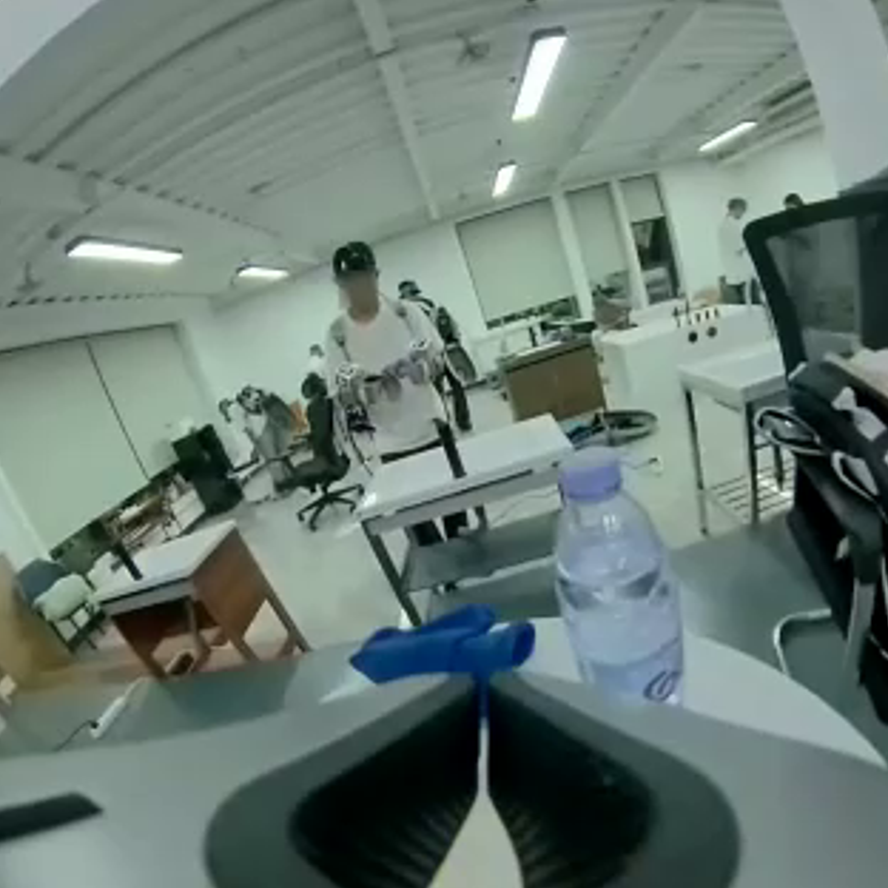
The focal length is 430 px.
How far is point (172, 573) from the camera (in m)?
1.323
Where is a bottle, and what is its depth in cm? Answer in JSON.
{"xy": [616, 584], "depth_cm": 20.8}
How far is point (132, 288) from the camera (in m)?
3.738
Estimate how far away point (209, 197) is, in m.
2.780
